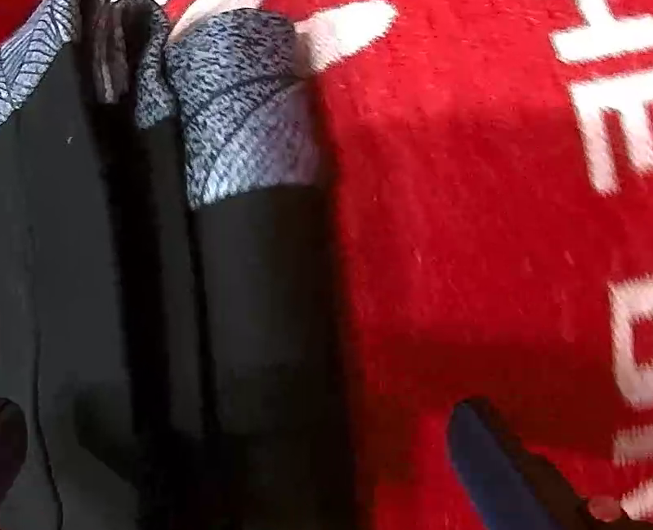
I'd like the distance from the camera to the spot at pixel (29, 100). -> approx. 0.119 m
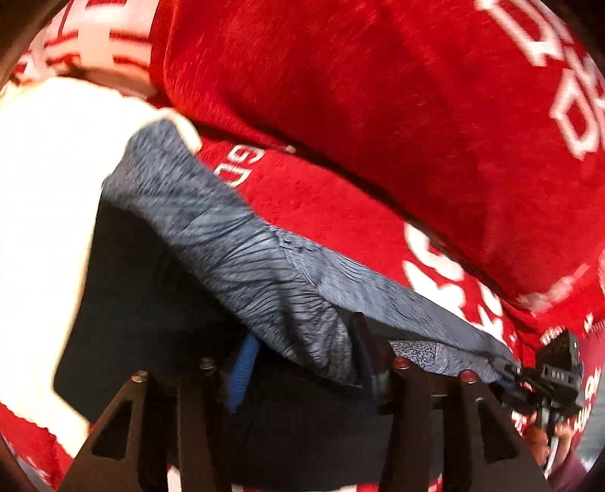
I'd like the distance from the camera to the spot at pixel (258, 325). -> approx. 0.128 m
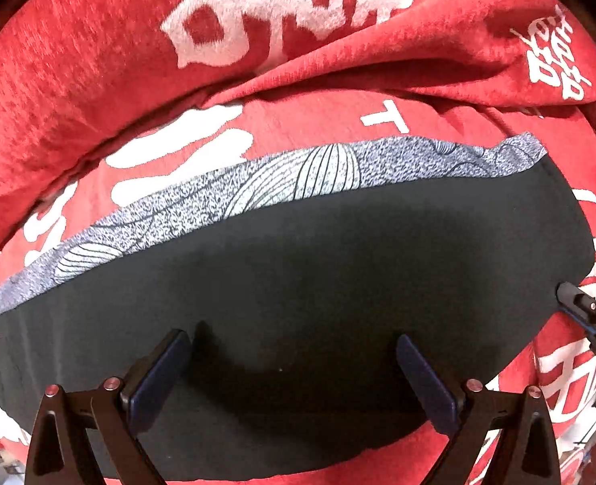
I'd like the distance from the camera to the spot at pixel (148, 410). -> approx. 0.061 m
